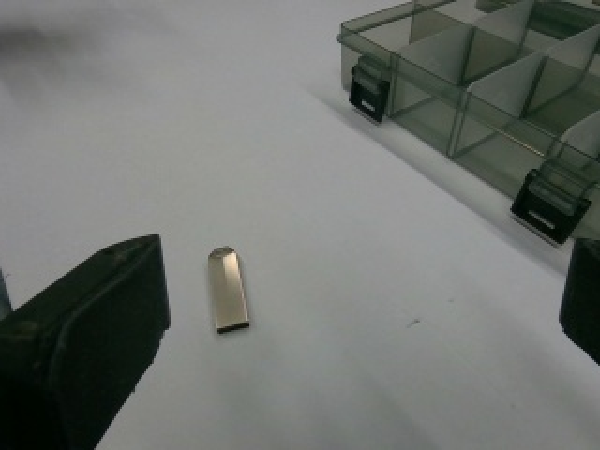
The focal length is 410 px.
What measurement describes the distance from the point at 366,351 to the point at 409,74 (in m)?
0.14

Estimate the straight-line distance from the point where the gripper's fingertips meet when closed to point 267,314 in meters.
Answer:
0.06

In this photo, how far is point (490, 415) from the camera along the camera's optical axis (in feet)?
0.42

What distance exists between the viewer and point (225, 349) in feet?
0.50

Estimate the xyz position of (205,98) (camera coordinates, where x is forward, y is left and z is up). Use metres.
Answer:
(0.271, 0.061, 0.083)

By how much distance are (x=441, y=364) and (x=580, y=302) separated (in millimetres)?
71

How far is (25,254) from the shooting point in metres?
0.19

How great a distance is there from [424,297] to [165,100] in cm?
20.8

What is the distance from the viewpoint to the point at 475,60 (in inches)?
9.60

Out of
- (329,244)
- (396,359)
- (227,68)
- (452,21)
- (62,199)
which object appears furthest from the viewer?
(227,68)

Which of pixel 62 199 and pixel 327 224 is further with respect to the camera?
pixel 62 199

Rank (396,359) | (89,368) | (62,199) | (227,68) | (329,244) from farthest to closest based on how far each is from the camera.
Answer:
(227,68) > (62,199) > (329,244) > (396,359) > (89,368)

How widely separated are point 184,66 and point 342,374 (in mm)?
253

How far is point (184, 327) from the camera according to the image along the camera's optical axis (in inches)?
6.26

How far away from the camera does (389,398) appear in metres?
0.14

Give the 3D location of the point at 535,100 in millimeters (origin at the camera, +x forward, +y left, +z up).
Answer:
(222, -134, 71)

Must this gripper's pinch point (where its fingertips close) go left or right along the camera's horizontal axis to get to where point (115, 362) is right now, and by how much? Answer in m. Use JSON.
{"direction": "left", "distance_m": 0.047}

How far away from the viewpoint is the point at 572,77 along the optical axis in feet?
0.65

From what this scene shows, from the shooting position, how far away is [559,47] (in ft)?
0.69

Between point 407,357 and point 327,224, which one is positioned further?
point 327,224

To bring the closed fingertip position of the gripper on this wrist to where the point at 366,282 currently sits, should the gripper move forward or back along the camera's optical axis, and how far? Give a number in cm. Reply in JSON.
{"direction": "forward", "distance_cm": 5.5}

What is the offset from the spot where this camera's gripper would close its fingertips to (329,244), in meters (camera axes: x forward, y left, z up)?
(0.070, 0.004, -0.002)

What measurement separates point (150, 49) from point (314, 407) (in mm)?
299

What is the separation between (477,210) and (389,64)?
0.09m

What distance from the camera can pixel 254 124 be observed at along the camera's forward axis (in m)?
0.25

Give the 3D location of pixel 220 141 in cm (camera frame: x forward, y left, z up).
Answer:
(23.8, 4.5, 4.8)
